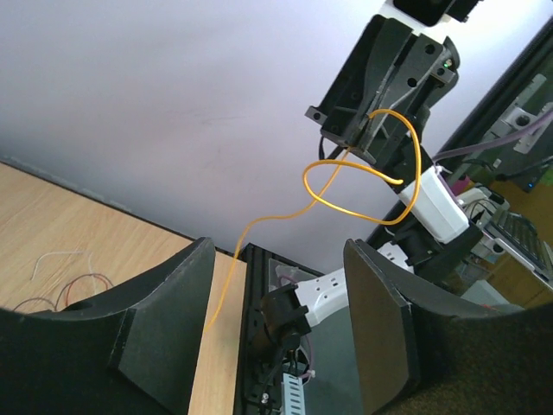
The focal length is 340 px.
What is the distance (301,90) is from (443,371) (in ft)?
2.265

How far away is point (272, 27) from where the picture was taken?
63.4 centimetres

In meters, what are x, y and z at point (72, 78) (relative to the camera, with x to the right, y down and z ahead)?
(-0.411, -0.261, 0.672)

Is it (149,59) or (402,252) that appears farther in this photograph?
(149,59)

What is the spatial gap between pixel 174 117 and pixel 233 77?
15.4 centimetres

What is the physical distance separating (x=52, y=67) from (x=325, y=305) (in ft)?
2.262

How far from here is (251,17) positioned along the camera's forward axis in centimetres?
62.5

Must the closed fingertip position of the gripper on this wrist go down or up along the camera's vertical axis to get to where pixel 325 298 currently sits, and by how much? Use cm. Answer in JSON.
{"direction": "down", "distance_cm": 12.9}

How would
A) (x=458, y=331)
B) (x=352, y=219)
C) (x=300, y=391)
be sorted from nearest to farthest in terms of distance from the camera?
(x=458, y=331)
(x=300, y=391)
(x=352, y=219)

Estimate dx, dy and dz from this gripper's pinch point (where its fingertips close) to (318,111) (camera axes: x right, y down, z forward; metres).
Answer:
(0.041, -0.099, 0.134)

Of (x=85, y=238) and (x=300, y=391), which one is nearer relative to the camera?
(x=300, y=391)

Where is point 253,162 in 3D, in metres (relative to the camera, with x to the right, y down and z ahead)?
(-0.053, -0.104, 0.777)

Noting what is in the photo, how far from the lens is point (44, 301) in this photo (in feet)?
1.681

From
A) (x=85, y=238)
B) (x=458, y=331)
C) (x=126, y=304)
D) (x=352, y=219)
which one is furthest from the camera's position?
(x=352, y=219)

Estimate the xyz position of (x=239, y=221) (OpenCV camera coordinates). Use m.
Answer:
(-0.094, 0.034, 0.858)

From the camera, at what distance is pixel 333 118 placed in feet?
0.847

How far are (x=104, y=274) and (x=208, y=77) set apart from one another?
1.397ft

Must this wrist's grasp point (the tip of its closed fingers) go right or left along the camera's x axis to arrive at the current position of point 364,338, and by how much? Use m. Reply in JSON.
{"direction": "right", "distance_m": 0.035}

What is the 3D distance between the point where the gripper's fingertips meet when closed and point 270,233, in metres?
0.731

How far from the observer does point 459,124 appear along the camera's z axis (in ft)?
2.332

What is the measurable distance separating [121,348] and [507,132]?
2.673 ft

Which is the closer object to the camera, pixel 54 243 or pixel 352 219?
pixel 54 243

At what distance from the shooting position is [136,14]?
61.8 centimetres

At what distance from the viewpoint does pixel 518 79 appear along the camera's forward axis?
638mm

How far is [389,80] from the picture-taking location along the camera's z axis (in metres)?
0.249

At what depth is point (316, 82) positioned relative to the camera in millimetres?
686

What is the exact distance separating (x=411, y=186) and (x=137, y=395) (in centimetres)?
38.7
